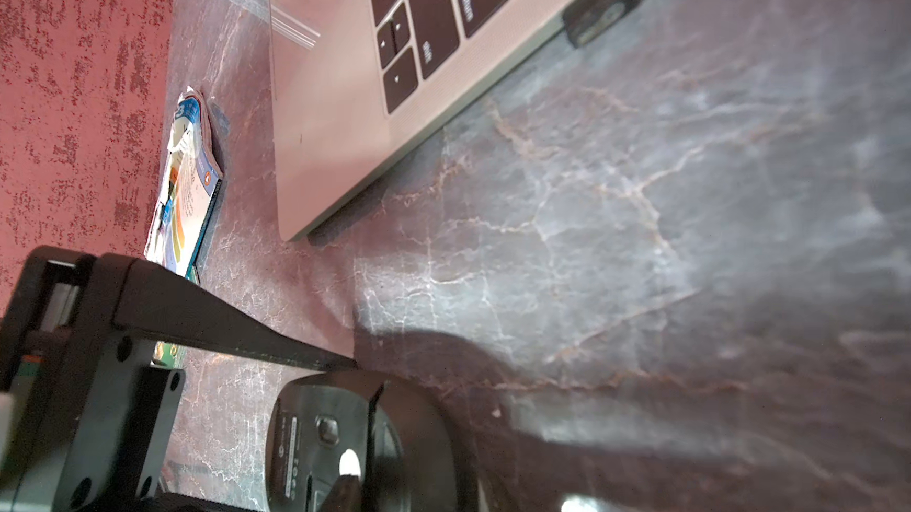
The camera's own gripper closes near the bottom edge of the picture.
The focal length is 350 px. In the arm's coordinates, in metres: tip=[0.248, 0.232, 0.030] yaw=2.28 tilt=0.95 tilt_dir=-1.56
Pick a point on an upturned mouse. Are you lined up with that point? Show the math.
Upturned mouse: at (406, 439)
Where the gripper would land if lowered vertically: (415, 495)
Offset right in the image ≈ 0.003 m
Offset up in the image ≈ 0.016 m
Image right, in the arm's axes = (cos(yaw), sin(yaw)) = (cos(2.28), sin(2.28)) = (-0.651, 0.759)
Image up, in the arm's axes = (-sin(yaw), cos(yaw)) = (-0.759, -0.651)
Move = offset right * image right + offset up * image up = 0.003 * (-0.651, 0.759) + 0.016 * (-0.759, -0.651) = (-0.014, -0.008) m
New position = tip + move = (0.248, 0.232) + (-0.014, -0.008) = (0.234, 0.224) m
Length of the move = sqrt((-0.014)^2 + (-0.008)^2) = 0.016 m
Lined up (within 0.02 m)? 0.016 < 0.02, so yes
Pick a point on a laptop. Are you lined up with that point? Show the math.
Laptop: at (330, 123)
Where the gripper would land if lowered vertically: (415, 495)
Offset right in the image ≈ -0.067 m
Offset up in the image ≈ 0.129 m
Image right, in the arm's axes = (cos(yaw), sin(yaw)) = (cos(2.28), sin(2.28)) = (-0.651, 0.759)
Image up, in the arm's axes = (-sin(yaw), cos(yaw)) = (-0.759, -0.651)
Move = offset right * image right + offset up * image up = -0.067 * (-0.651, 0.759) + 0.129 * (-0.759, -0.651) = (-0.054, -0.135) m
New position = tip + move = (0.248, 0.232) + (-0.054, -0.135) = (0.194, 0.097) m
Length of the move = sqrt((-0.054)^2 + (-0.135)^2) = 0.145 m
Lined up (within 0.02 m)? 0.145 >= 0.02, so no
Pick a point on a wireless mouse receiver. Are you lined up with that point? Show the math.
Wireless mouse receiver: at (599, 12)
Where the gripper would land if lowered vertically: (415, 495)
Offset right in the image ≈ 0.046 m
Offset up in the image ≈ 0.110 m
Image right, in the arm's axes = (cos(yaw), sin(yaw)) = (cos(2.28), sin(2.28)) = (-0.651, 0.759)
Image up, in the arm's axes = (-sin(yaw), cos(yaw)) = (-0.759, -0.651)
Move = offset right * image right + offset up * image up = 0.046 * (-0.651, 0.759) + 0.110 * (-0.759, -0.651) = (-0.113, -0.037) m
New position = tip + move = (0.248, 0.232) + (-0.113, -0.037) = (0.135, 0.195) m
Length of the move = sqrt((-0.113)^2 + (-0.037)^2) = 0.119 m
Lined up (within 0.02 m)? 0.119 >= 0.02, so no
